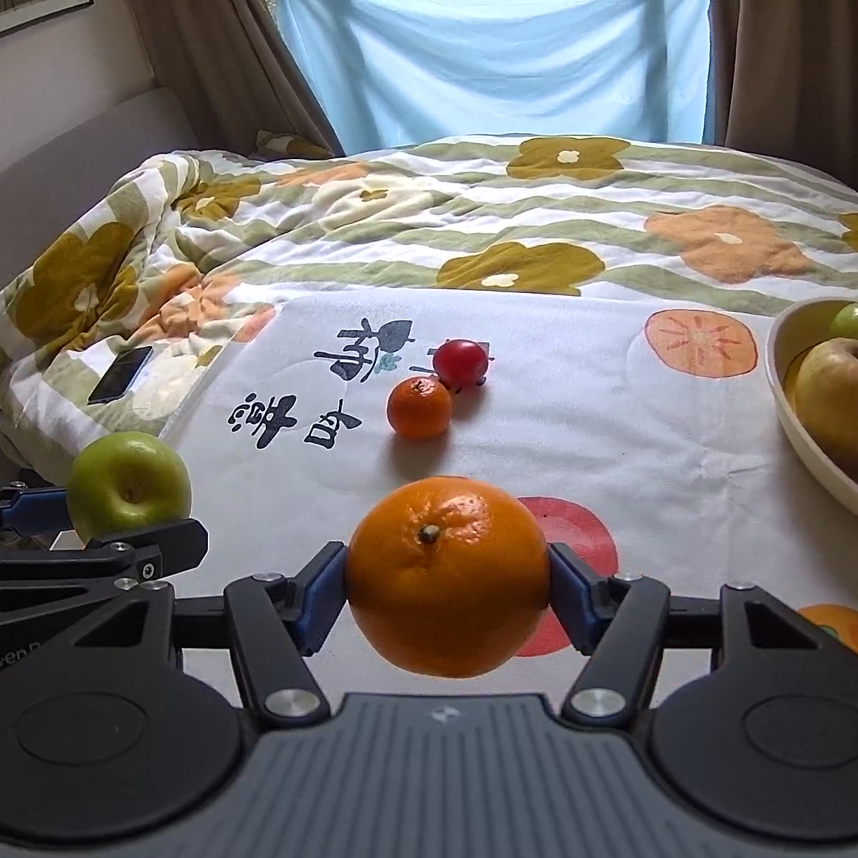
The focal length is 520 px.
<question>If this photo were rotated 180 degrees, which would then sit nearer the top edge, the cherry tomato at x=461, y=363 or the large orange at x=449, y=561?</question>
<answer>the large orange</answer>
<question>Which would a lidar pulse from the camera bounce back from later: the cherry tomato at x=461, y=363 or the large orange at x=449, y=561?</question>
<answer>the cherry tomato</answer>
<question>If a photographer sorted just the cherry tomato at x=461, y=363 and the large orange at x=449, y=561 into near and far layers, would the large orange at x=449, y=561 go in the foreground or the background?</question>
<answer>the foreground</answer>
